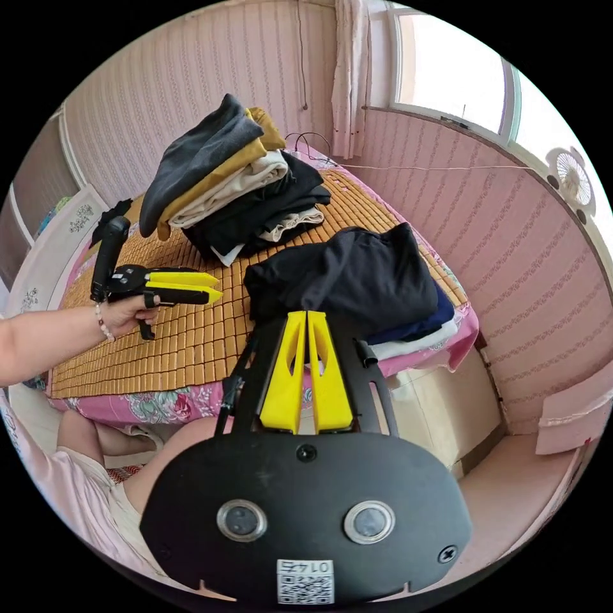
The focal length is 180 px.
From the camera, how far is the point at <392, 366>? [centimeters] 30 centimeters, roughly.
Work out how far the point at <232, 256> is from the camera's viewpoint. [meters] 0.40 meters, roughly.
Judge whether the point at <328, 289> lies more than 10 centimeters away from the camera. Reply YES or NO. YES
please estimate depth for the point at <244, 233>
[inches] About 14 inches.
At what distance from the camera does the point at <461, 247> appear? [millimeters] Maybe 739 millimeters.
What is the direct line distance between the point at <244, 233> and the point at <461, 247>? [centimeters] Around 110 centimeters, point to point.
